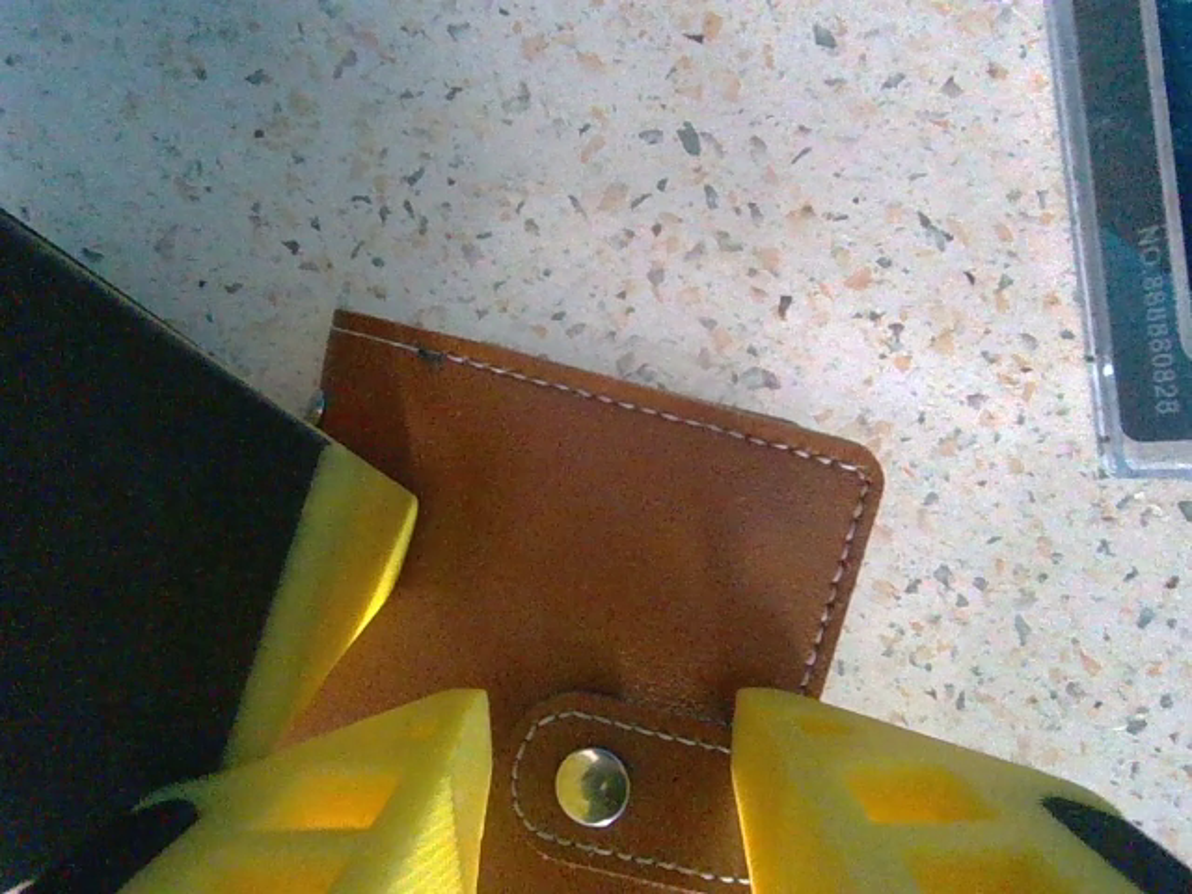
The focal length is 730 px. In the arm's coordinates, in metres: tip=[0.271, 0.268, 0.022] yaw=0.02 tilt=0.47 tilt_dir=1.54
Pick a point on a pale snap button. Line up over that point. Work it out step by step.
Pale snap button: at (593, 785)
Where the gripper would land: (608, 711)
Error right in the image ≈ -0.002 m
Error up in the image ≈ -0.010 m
Image right, in the arm's axes = (cos(yaw), sin(yaw)) = (cos(0.02), sin(0.02)) = (1.000, 0.020)
Image up, in the arm's axes = (-sin(yaw), cos(yaw)) = (-0.020, 1.000)
Move = error right · image right + error up · image up = -0.002 · (1.000, 0.020) + (-0.010) · (-0.020, 1.000) = (-0.002, -0.010) m
Goal = tip + move = (0.271, 0.268) + (-0.002, -0.010) = (0.269, 0.258) m
Length of the move = √((-0.002)² + (-0.010)²) = 0.010 m
Lined up before the move (within 0.02 m)? 0.010 < 0.02, so yes
